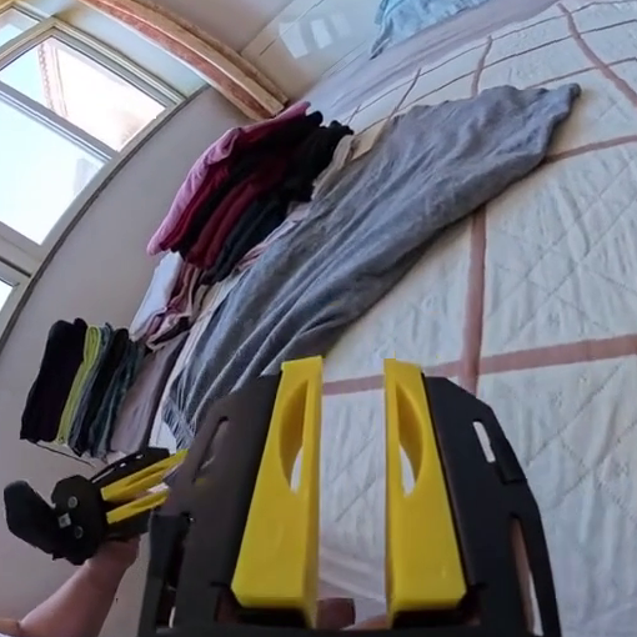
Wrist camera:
Q: Camera-to-spot at (x=386, y=204) range (centimeters)?
A: Around 45.3 cm.
Q: distance camera the spot at (x=455, y=121)
[centimeters]
A: The depth is 47.1 cm.
Q: What is the depth value of the spot at (x=84, y=247) (centimeters)?
A: Depth: 162.5 cm.
Q: Tell which is farther away: the spot at (x=266, y=583) or the spot at (x=130, y=179).
A: The spot at (x=130, y=179), by depth.
Q: Calculate the distance from the spot at (x=130, y=179) to the spot at (x=455, y=121). [centimeters]
A: Approximately 195.7 cm.
Q: Out of the spot at (x=472, y=566) and the spot at (x=96, y=156), which is closer in?
A: It looks like the spot at (x=472, y=566) is nearer.
Q: Give an estimate of the distance between the spot at (x=96, y=156) and the spot at (x=472, y=566). [centimeters]
A: Around 268.9 cm, point to point.
